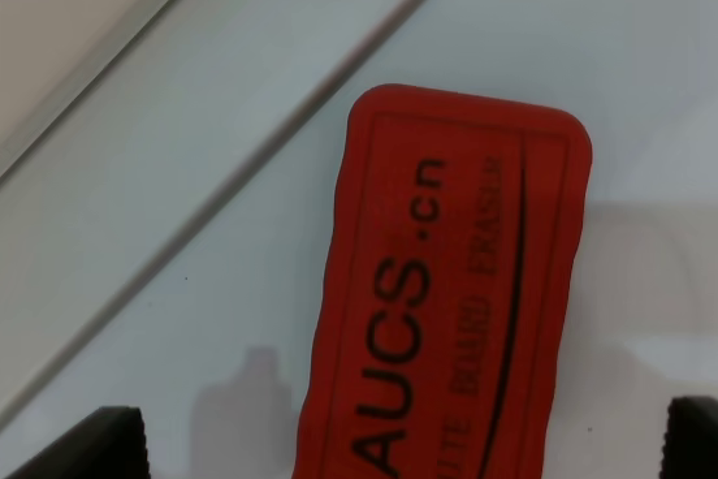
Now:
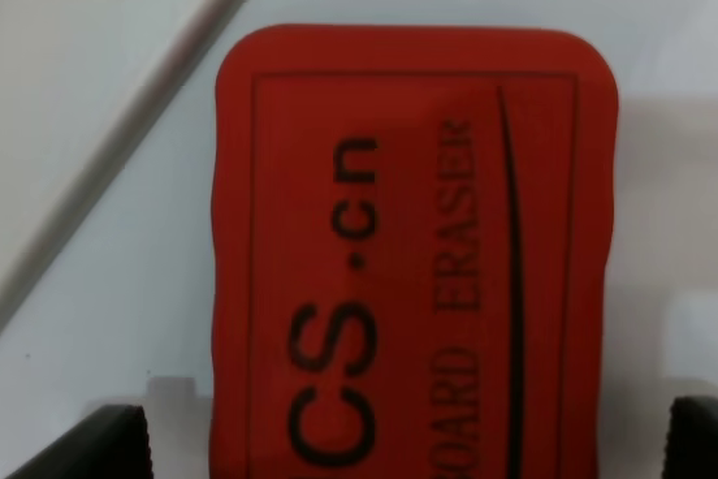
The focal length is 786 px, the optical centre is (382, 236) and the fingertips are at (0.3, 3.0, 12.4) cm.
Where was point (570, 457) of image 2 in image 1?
[538, 374]
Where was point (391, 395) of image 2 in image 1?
[434, 321]
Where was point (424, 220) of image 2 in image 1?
[467, 215]
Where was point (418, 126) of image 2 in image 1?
[471, 158]
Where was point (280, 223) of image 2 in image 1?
[378, 205]
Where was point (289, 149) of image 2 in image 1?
[390, 160]
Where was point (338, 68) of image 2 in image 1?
[427, 115]
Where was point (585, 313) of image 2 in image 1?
[558, 285]
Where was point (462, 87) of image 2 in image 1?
[500, 137]
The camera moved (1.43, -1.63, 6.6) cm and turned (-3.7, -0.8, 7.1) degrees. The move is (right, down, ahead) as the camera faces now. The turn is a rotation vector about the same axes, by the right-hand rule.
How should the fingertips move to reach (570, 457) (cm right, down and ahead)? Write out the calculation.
Match in image 1: (538, 374)
Lens distortion: small
Corrected for the turn = (538, 374) rotated by (3.7, 0.8, -7.1) degrees = (561, 302)
Disparity in y = 302 − 457 = -155 px
Pixels from centre = 302 − 236 = 66 px
Depth = (focal length × move down − pixels from centre × move ahead) / disparity = (786 × (-1.63) − 66 × 6.6) / (-155) = (-1281.18 − 435.6) / (-155) = -1716.78 / (-155) = 11.1 cm
Right of the camera = (x − centre x) × depth / focal length = (570 − 382) × 11.1 / 786 = 2.7 cm
Down from the camera = (y − centre y) × depth / focal length = (457 − 236) × 11.1 / 786 = 3.1 cm
Offset = (right, down, depth) − fingertips = (2.7, 3.1, 11.1) − (0.3, 3.0, 12.4) = (2.4, 0.1, -1.3) cm
Between the fingers? maybe
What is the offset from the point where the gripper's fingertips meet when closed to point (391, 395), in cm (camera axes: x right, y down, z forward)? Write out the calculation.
Match in image 1: (434, 321)
Lens distortion: small
Corrected for the turn = (434, 321) rotated by (3.7, 0.8, -7.1) degrees = (452, 262)
Disparity in y = 262 − 395 = -133 px
Pixels from centre = 262 − 236 = 26 px
Depth = (focal length × move down − pixels from centre × move ahead) / disparity = (786 × (-1.63) − 26 × 6.6) / (-133) = (-1281.18 − 171.6) / (-133) = -1452.78 / (-133) = 10.9 cm
Right of the camera = (x − centre x) × depth / focal length = (391 − 382) × 10.9 / 786 = 0.1 cm
Down from the camera = (y − centre y) × depth / focal length = (395 − 236) × 10.9 / 786 = 2.2 cm
Offset = (right, down, depth) − fingertips = (0.1, 2.2, 10.9) − (0.3, 3.0, 12.4) = (-0.2, -0.8, -1.5) cm
Between the fingers? maybe
